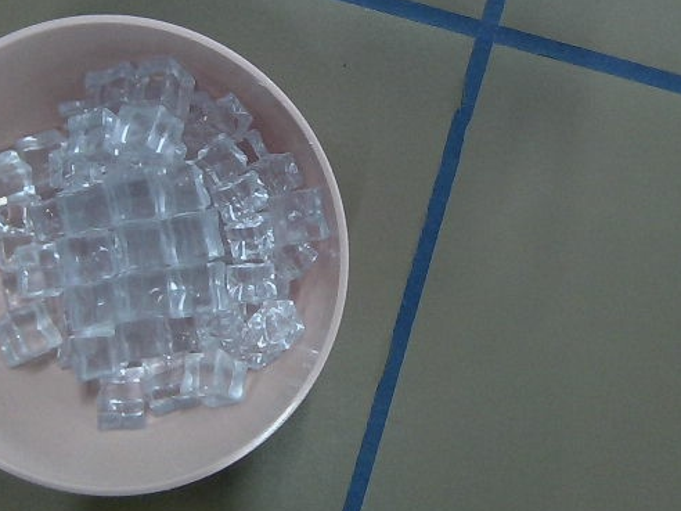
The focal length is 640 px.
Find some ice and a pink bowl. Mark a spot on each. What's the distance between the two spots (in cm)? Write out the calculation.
Ice: at (0, 177), depth ≈ 31.0 cm
Pink bowl: at (25, 418), depth ≈ 30.2 cm
Difference in the image plane ≈ 11.5 cm
Depth difference = 31.0 - 30.2 = 0.8 cm
Distance = √(difference in the image plane² + depth difference²) = √(11.5² + 0.8²) = 11.5 cm
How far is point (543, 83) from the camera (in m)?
0.357
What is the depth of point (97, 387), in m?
0.324
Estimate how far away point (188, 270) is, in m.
0.302
